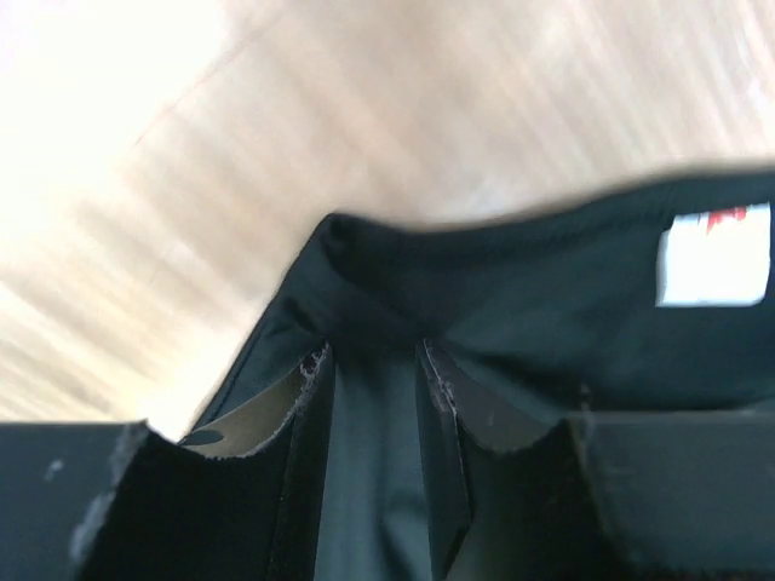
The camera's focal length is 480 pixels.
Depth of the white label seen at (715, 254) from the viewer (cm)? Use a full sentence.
From the lens, the white label seen at (715, 254) is about 14.1 centimetres away.
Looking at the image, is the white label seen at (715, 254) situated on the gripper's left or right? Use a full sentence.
The side of the gripper that the white label seen at (715, 254) is on is the right.
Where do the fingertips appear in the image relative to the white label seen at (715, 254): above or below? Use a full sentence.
The fingertips appear below the white label seen at (715, 254) in the image.
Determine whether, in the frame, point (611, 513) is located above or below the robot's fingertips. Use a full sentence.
Point (611, 513) appears below the robot's fingertips in the frame.
